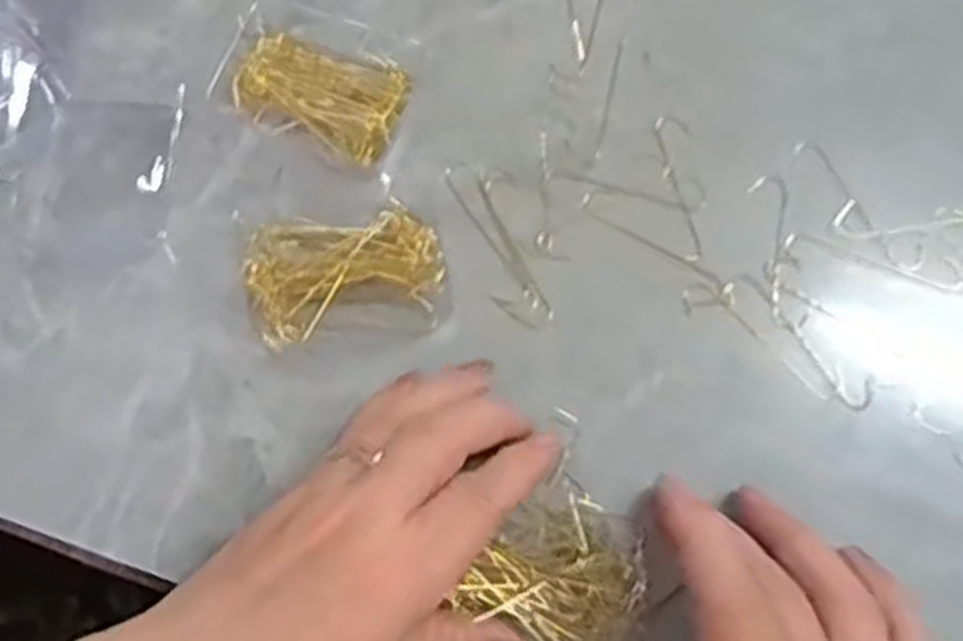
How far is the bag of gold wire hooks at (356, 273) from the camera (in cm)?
38.3
